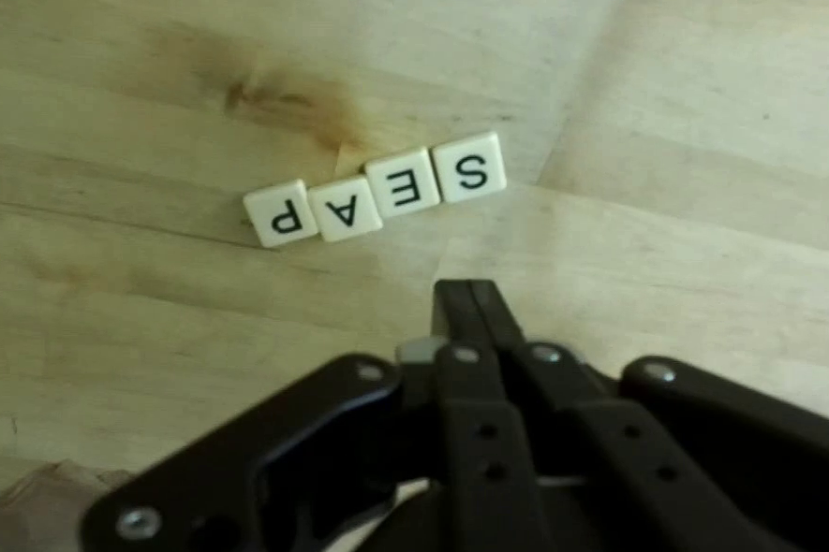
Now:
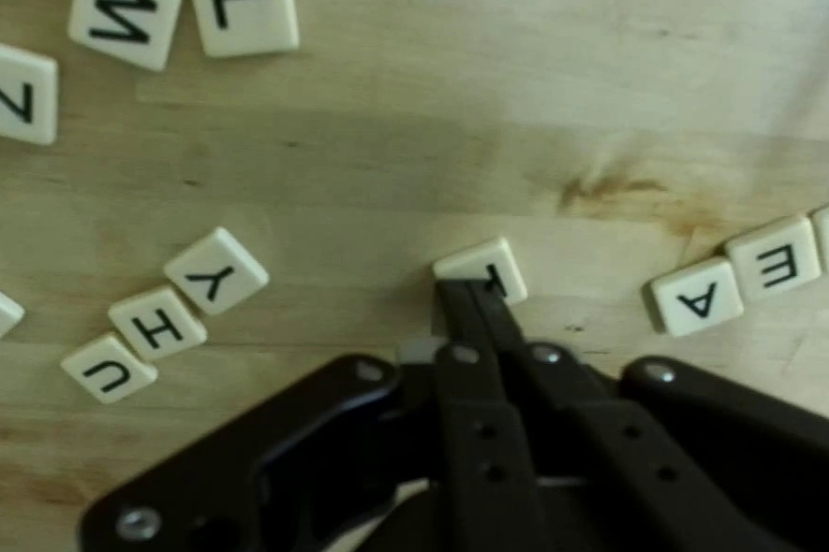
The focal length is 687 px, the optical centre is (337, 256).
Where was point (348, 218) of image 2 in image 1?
[41, 86]
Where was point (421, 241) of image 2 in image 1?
[109, 120]
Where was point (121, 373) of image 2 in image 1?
out of view
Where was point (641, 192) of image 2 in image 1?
[292, 104]
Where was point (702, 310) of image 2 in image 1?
[347, 219]
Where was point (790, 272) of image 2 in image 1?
[414, 195]
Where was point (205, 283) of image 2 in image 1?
out of view
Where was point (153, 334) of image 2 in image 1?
out of view
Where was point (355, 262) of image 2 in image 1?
[50, 129]
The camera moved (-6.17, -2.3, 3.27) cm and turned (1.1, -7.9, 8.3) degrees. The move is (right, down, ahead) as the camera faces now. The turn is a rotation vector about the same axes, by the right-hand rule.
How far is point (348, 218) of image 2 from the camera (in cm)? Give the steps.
Same point in image 1: (41, 86)
Lens distortion: small
Corrected for the turn = (41, 86) rotated by (-1.1, 7.9, -8.3) degrees = (129, 143)
Shift in x = 129 - 348 = -219 px
Pixels from centre = 129 - 337 = -208 px
Depth = (focal length * move right - pixels from centre * move ahead) / shift = (687 * (-6.17) - (-208) * 3.27) / (-219) = (-4238.79 - (-680.16)) / (-219) = -3558.63 / (-219) = 16.2 cm
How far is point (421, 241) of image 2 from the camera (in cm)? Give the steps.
Same point in image 1: (109, 120)
Lens distortion: small
Corrected for the turn = (109, 120) rotated by (-1.1, 7.9, -8.3) degrees = (195, 165)
Shift in x = 195 - 421 = -226 px
Pixels from centre = 195 - 337 = -142 px
Depth = (focal length * move right - pixels from centre * move ahead) / shift = (687 * (-6.17) - (-142) * 3.27) / (-226) = (-4238.79 - (-464.34)) / (-226) = -3774.45 / (-226) = 16.7 cm
